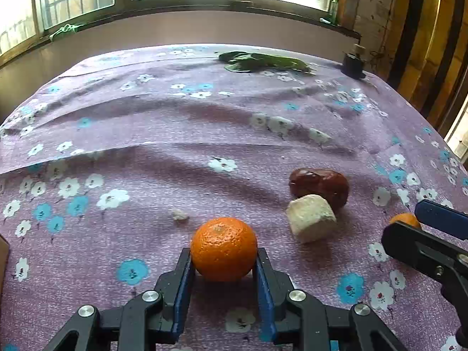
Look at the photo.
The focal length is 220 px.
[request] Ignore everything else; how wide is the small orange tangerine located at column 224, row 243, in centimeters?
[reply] Just about 3.4 cm.
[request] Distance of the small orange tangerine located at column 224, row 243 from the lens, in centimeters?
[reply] That's 10.4 cm.
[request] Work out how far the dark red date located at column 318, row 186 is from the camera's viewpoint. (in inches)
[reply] It's roughly 5.7 in from the lens.
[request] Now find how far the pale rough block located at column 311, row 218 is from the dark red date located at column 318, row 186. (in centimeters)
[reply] Estimated: 3.1 cm.
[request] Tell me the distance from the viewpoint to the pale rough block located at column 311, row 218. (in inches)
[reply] 4.9 in or so.
